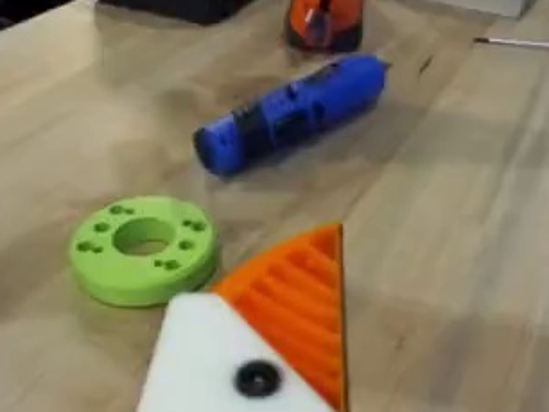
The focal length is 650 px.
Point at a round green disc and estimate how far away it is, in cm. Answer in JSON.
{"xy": [142, 246], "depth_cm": 42.5}
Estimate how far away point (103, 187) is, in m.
0.480
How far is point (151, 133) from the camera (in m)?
0.544
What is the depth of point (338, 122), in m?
0.576
